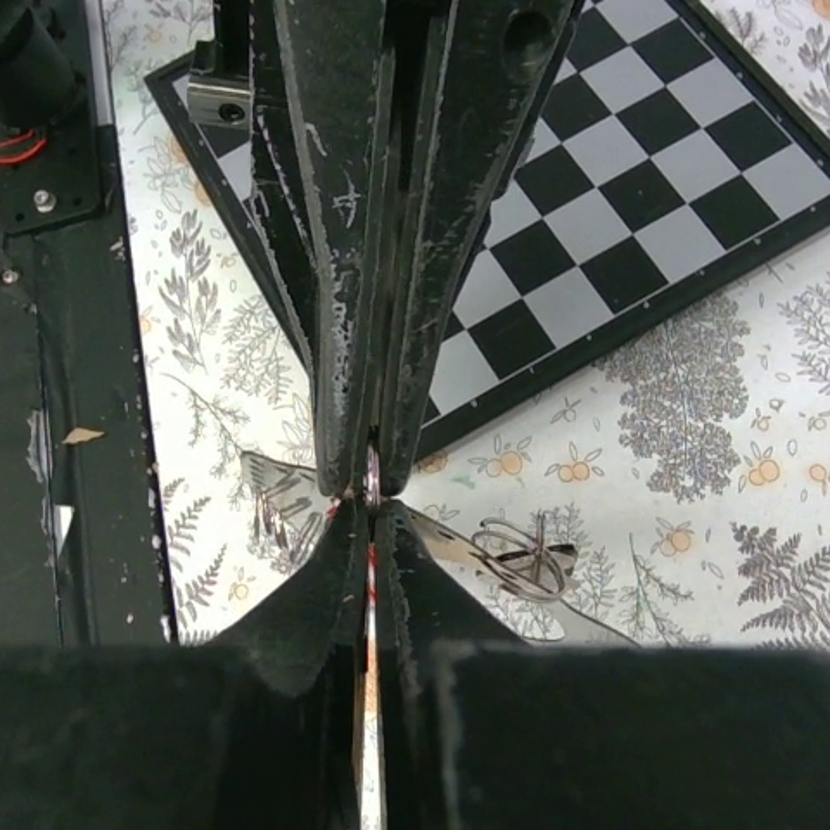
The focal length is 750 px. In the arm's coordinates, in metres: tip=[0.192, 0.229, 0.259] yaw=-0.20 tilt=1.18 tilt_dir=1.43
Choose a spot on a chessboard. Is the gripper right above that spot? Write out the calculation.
Chessboard: pixel (683, 173)
Where the gripper would land: (442, 603)
Gap right in the picture ≈ 0.143 m
Gap up in the picture ≈ 0.233 m
Picture right, in the arm's axes = (cos(yaw), sin(yaw)) = (cos(-0.20), sin(-0.20)) = (0.980, -0.199)
Picture up, in the arm's axes = (-sin(yaw), cos(yaw)) = (0.199, 0.980)
Move = gap right × picture right + gap up × picture up = 0.143 × (0.980, -0.199) + 0.233 × (0.199, 0.980) = (0.187, 0.200) m
New position = tip + move = (0.192, 0.229) + (0.187, 0.200) = (0.379, 0.429) m
Distance to move = √(0.187² + 0.200²) = 0.274 m
Lined up (within 0.02 m)? 0.274 ≥ 0.02, so no
